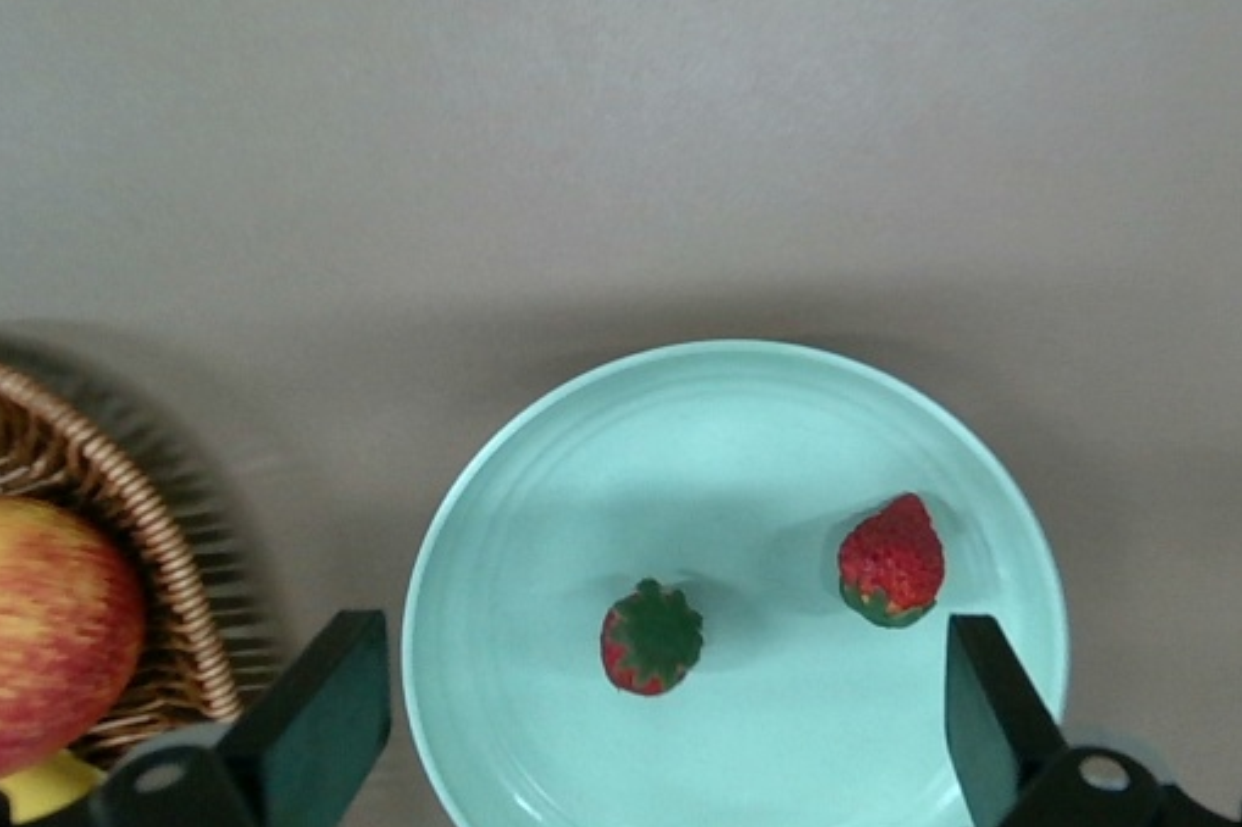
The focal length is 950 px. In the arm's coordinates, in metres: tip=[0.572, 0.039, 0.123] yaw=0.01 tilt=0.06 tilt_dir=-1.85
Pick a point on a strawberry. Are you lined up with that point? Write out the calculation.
Strawberry: at (894, 557)
Where the gripper would land: (703, 420)
Offset right in the picture ≈ 0.055 m
Offset up in the picture ≈ -0.037 m
Picture right, in the arm's axes = (cos(yaw), sin(yaw)) = (cos(0.01), sin(0.01)) = (1.000, 0.010)
Picture up, in the arm's axes = (-sin(yaw), cos(yaw)) = (-0.010, 1.000)
Move = offset right × picture right + offset up × picture up = 0.055 × (1.000, 0.010) + (-0.037) × (-0.010, 1.000) = (0.055, -0.036) m
New position = tip + move = (0.572, 0.039) + (0.055, -0.036) = (0.627, 0.003) m
Distance to move = √(0.055² + (-0.036)²) = 0.066 m
Lined up (within 0.02 m)? 0.066 ≥ 0.02, so no
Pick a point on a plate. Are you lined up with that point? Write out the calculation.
Plate: at (713, 467)
Where the gripper would land: (703, 420)
Offset right in the picture ≈ 0.003 m
Offset up in the picture ≈ -0.015 m
Picture right, in the arm's axes = (cos(yaw), sin(yaw)) = (cos(0.01), sin(0.01)) = (1.000, 0.010)
Picture up, in the arm's axes = (-sin(yaw), cos(yaw)) = (-0.010, 1.000)
Move = offset right × picture right + offset up × picture up = 0.003 × (1.000, 0.010) + (-0.015) × (-0.010, 1.000) = (0.003, -0.015) m
New position = tip + move = (0.572, 0.039) + (0.003, -0.015) = (0.575, 0.024) m
Distance to move = √(0.003² + (-0.015)²) = 0.015 m
Lined up (within 0.02 m)? 0.015 < 0.02, so yes
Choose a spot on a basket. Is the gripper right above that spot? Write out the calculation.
Basket: at (15, 437)
Where the gripper would land: (703, 420)
Offset right in the picture ≈ -0.205 m
Offset up in the picture ≈ 0.002 m
Picture right, in the arm's axes = (cos(yaw), sin(yaw)) = (cos(0.01), sin(0.01)) = (1.000, 0.010)
Picture up, in the arm's axes = (-sin(yaw), cos(yaw)) = (-0.010, 1.000)
Move = offset right × picture right + offset up × picture up = -0.205 × (1.000, 0.010) + 0.002 × (-0.010, 1.000) = (-0.205, 0.000) m
New position = tip + move = (0.572, 0.039) + (-0.205, 0.000) = (0.367, 0.039) m
Distance to move = √((-0.205)² + 0.000²) = 0.205 m
Lined up (within 0.02 m)? 0.205 ≥ 0.02, so no
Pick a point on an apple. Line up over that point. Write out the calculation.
Apple: at (42, 596)
Where the gripper would land: (703, 420)
Offset right in the picture ≈ -0.171 m
Offset up in the picture ≈ -0.028 m
Picture right, in the arm's axes = (cos(yaw), sin(yaw)) = (cos(0.01), sin(0.01)) = (1.000, 0.010)
Picture up, in the arm's axes = (-sin(yaw), cos(yaw)) = (-0.010, 1.000)
Move = offset right × picture right + offset up × picture up = -0.171 × (1.000, 0.010) + (-0.028) × (-0.010, 1.000) = (-0.171, -0.030) m
New position = tip + move = (0.572, 0.039) + (-0.171, -0.030) = (0.401, 0.009) m
Distance to move = √((-0.171)² + (-0.030)²) = 0.174 m
Lined up already (within 0.02 m)? 0.174 ≥ 0.02, so no
